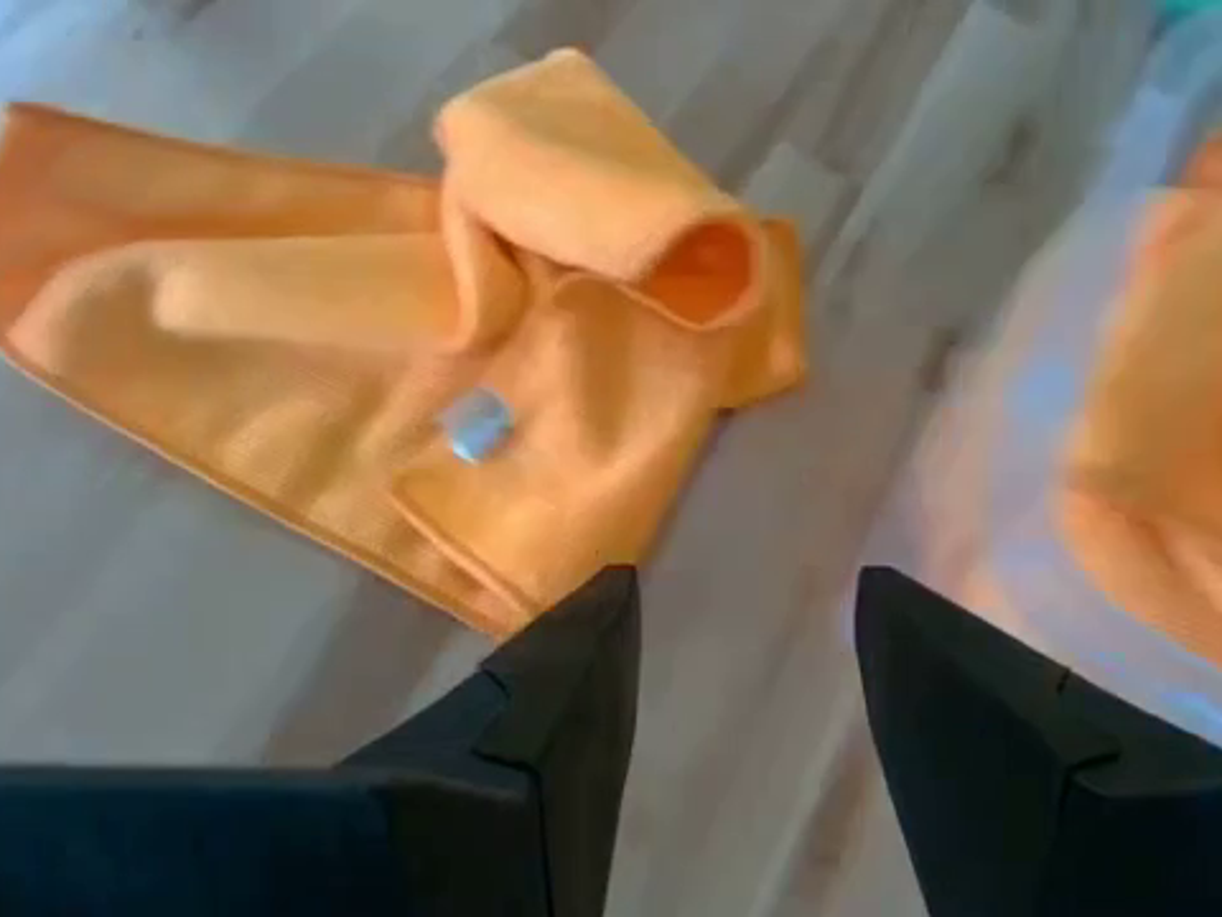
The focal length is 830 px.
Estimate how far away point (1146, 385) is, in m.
0.187
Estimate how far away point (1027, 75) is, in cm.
40.2
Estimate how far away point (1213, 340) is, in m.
0.195
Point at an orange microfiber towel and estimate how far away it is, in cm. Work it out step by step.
Pixel: (260, 304)
Endpoints: (259, 505), (499, 76)
Apparent span = √((499 − 259)² + (505 − 76)²) = 492 px
Real span ≈ 17.4 cm
Depth = focal length × real span ÷ apparent span = 830 × 17.4 ÷ 492 = 29.4 cm
